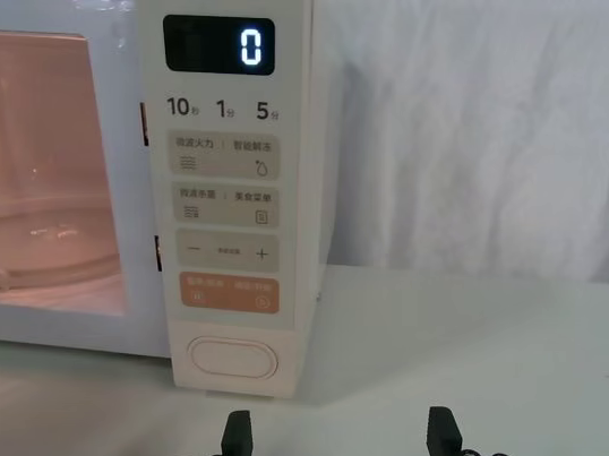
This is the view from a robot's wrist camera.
Tell me how long the button near (x=232, y=360) is, end to end. Use centimetres. Number only. 5.8
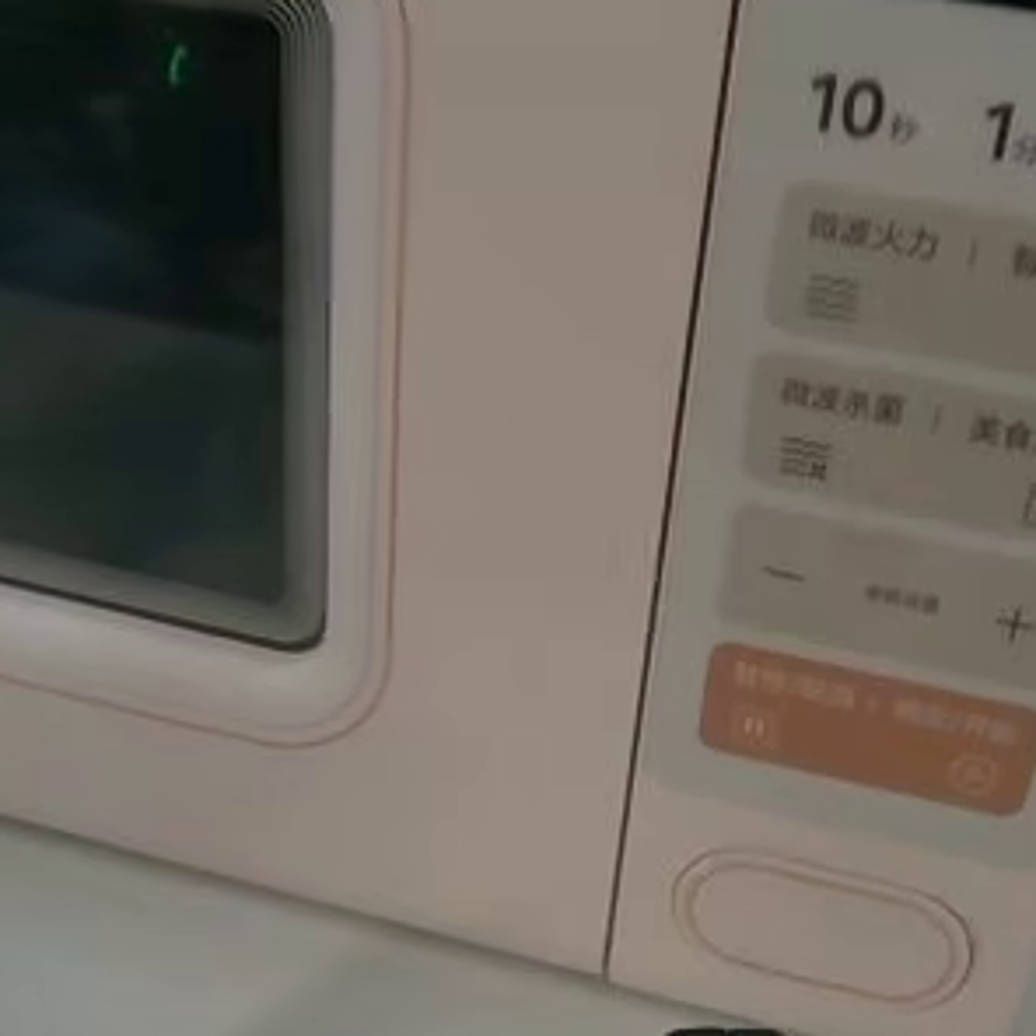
Tell me how long the orange button near (x=873, y=729) is, end to end. Use centimetres. Number only. 5.8
